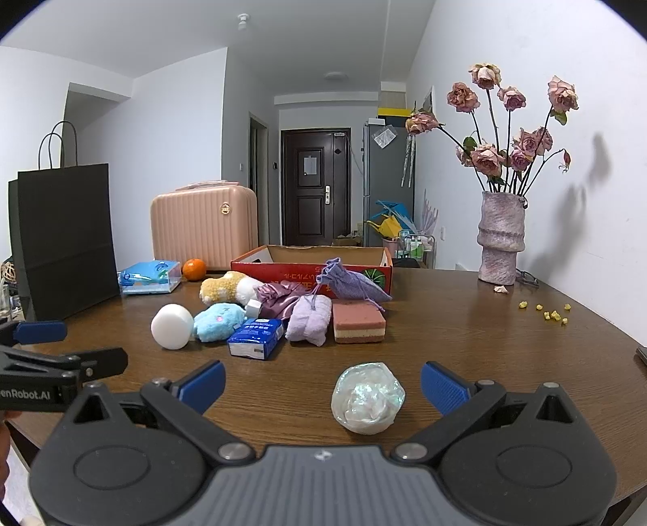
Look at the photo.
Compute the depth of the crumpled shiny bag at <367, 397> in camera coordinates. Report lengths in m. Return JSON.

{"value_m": 0.23}

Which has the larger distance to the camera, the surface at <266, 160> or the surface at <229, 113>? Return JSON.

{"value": "surface at <266, 160>"}

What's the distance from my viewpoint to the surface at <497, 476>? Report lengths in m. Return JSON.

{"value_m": 0.04}

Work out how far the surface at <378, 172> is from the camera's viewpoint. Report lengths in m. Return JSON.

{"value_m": 3.06}

